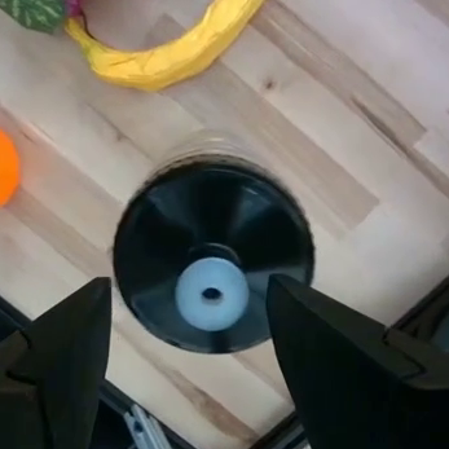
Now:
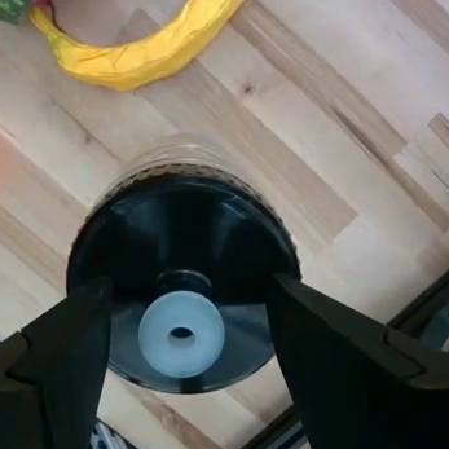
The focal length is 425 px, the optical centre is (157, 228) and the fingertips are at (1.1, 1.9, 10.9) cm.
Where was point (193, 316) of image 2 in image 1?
[222, 278]
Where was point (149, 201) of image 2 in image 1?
[180, 188]
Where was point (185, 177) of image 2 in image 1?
[211, 165]
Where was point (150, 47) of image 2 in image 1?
[176, 49]
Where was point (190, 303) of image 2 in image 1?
[220, 267]
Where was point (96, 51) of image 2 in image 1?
[125, 55]
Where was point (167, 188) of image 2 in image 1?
[196, 175]
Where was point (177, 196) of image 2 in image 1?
[205, 182]
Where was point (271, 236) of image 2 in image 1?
[286, 211]
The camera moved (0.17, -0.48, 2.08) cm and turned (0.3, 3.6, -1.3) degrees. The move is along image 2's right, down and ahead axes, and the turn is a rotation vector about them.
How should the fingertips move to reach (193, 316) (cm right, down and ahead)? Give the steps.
Same point in image 1: (222, 278)
Lens distortion: small
Without the rotation = (222, 278) rotated by (-0.3, -3.6, 1.3) degrees = (194, 281)
Disparity in y = 281 - 316 = -35 px
Pixels from centre = 281 - 228 = 53 px
Depth = (focal length × move down - pixels from centre × move ahead) / disparity = (425 × (-0.48) - 53 × 2.08) / (-35) = (-204 - 110.24) / (-35) = -314.24 / (-35) = 9.0 cm
Right of the camera = (x - centre x) × depth / focal length = (193 - 157) × 9.0 / 425 = 0.8 cm
Down from the camera = (y - centre y) × depth / focal length = (316 - 228) × 9.0 / 425 = 1.9 cm
From the fingertips = (right, down, depth) - fingertips = (0.8, 1.9, 9.0) - (1.1, 1.9, 10.9) = (-0.3, 0.0, -1.9) cm
Between the fingers? yes
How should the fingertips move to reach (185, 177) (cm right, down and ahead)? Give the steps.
Same point in image 1: (211, 165)
Lens distortion: small
Without the rotation = (211, 165) rotated by (-0.3, -3.6, 1.3) degrees = (185, 169)
Disparity in y = 169 - 177 = -8 px, too small to triangulate
Estimated depth ≈ 10.8 cm
Right of the camera = (x - centre x) × depth / focal length = (185 - 157) × 10.8 / 425 = 0.7 cm
Down from the camera = (y - centre y) × depth / focal length = (177 - 228) × 10.8 / 425 = -1.3 cm
From the fingertips = (right, down, depth) - fingertips = (0.7, -1.3, 10.8) - (1.1, 1.9, 10.9) = (-0.4, -3.2, -0.1) cm
Between the fingers? no
